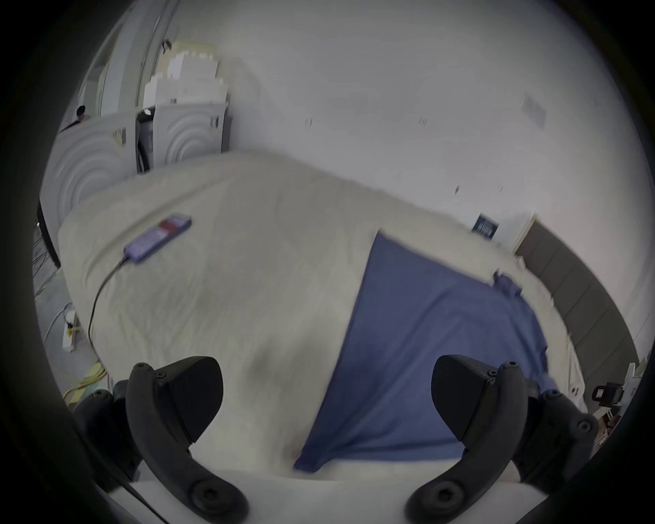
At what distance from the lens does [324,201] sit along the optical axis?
2.040 ft

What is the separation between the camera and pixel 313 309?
0.29 m

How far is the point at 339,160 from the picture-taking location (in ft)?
3.50

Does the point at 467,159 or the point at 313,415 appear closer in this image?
the point at 313,415

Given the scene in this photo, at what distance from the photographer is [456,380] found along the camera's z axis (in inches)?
2.38

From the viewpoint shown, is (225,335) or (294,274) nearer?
(225,335)

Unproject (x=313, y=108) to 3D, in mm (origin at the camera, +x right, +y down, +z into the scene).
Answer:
(-87, -930, 923)

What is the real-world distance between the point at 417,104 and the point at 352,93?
14.54 inches

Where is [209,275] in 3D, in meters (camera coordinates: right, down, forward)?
(-0.197, 0.021, 0.284)

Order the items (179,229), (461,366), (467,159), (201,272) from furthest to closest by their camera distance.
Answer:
(467,159) > (179,229) > (201,272) > (461,366)

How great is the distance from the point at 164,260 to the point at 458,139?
4.410ft

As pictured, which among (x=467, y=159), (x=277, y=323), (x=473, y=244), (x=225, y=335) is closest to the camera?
(x=225, y=335)

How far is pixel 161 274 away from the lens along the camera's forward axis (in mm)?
251

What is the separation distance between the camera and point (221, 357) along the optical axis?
7.74 inches

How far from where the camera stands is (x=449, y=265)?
1.668 ft

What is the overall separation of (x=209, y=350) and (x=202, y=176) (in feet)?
2.15

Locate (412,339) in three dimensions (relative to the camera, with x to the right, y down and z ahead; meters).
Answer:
(0.141, 0.127, 0.286)

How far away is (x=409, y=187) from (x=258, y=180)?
0.85 meters

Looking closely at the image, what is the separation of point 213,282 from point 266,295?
92 millimetres

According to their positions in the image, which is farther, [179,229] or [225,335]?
[179,229]

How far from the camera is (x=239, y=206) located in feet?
1.53

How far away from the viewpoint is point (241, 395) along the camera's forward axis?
0.17 m

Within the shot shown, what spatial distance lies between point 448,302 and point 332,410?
13.30 inches
